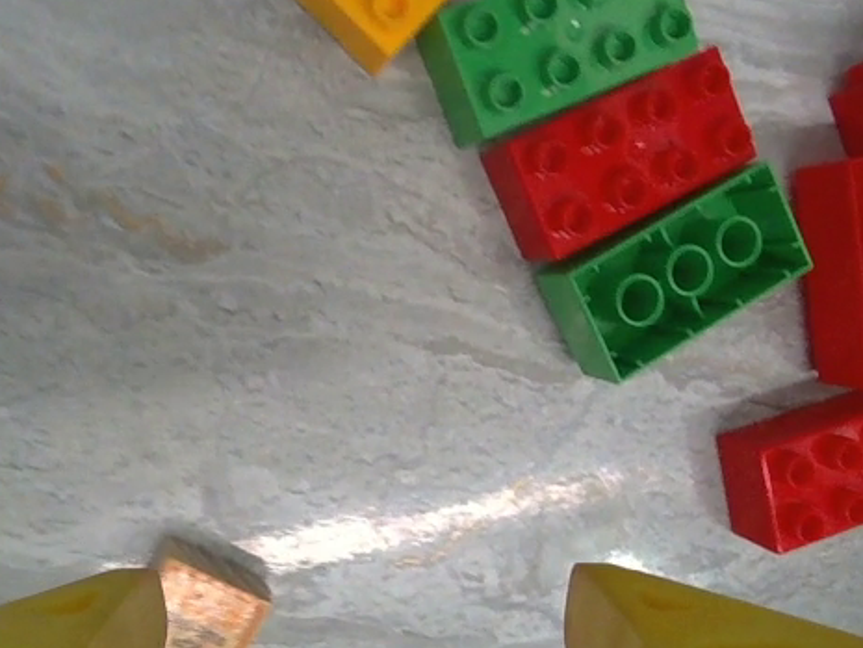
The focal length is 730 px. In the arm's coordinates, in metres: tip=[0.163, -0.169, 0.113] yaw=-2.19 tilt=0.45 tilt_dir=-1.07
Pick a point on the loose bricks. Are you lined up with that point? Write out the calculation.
Loose bricks: pixel (622, 151)
Where the gripper would land: (282, 452)
Offset right in the picture: about 0.084 m
Offset up in the picture: about 0.077 m
Picture right, in the arm's axes = (cos(yaw), sin(yaw)) = (cos(-2.19), sin(-2.19)) = (-0.580, -0.814)
Picture up, in the arm's axes = (-sin(yaw), cos(yaw)) = (0.814, -0.580)
Move = offset right * picture right + offset up * picture up = 0.084 * (-0.580, -0.814) + 0.077 * (0.814, -0.580) = (0.014, -0.113) m
Goal = tip + move = (0.163, -0.169) + (0.014, -0.113) = (0.177, -0.282) m
Distance to move = sqrt(0.014^2 + (-0.113)^2) = 0.114 m
Lined up (within 0.02 m)? 0.114 >= 0.02, so no
